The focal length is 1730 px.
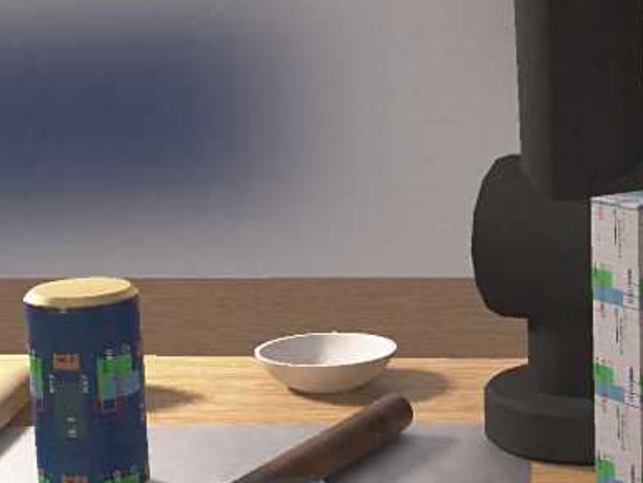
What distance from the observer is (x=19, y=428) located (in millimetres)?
1167

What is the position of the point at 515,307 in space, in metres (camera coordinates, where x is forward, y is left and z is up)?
(1.067, -0.119, -0.040)

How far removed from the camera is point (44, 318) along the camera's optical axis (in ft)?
3.233

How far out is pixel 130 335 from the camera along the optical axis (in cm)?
99.9

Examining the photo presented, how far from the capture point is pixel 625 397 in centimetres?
89.3

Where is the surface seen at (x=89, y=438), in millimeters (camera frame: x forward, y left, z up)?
(992, 133, -113)

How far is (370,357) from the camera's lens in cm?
126.9

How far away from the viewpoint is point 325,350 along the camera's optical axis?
1287mm

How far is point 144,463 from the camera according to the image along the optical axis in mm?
1018

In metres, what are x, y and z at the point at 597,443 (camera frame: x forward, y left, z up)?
(0.919, -0.146, -0.107)

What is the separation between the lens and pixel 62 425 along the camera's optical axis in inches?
39.08

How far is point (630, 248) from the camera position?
87.5 cm
